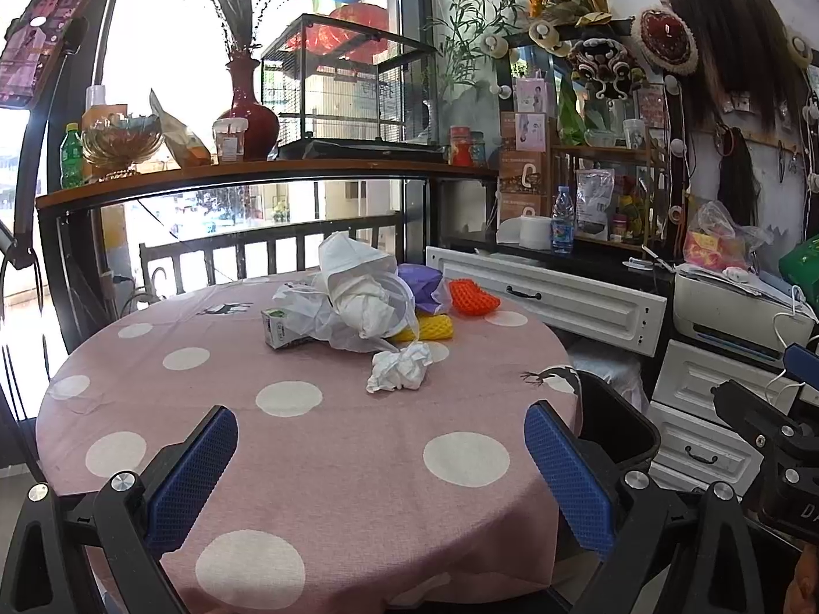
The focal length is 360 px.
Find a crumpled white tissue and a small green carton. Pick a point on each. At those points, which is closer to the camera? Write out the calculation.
Crumpled white tissue: pixel (401, 368), depth ≈ 36.5 cm
Small green carton: pixel (278, 329), depth ≈ 44.8 cm
Compare the depths: 36.5 < 44.8
Closer: crumpled white tissue
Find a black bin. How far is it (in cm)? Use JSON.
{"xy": [619, 427], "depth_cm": 56.5}
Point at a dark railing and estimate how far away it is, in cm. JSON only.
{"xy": [276, 252], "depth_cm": 151.5}
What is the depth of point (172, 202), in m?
1.212
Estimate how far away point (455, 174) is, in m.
1.247
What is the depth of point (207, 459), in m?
0.088
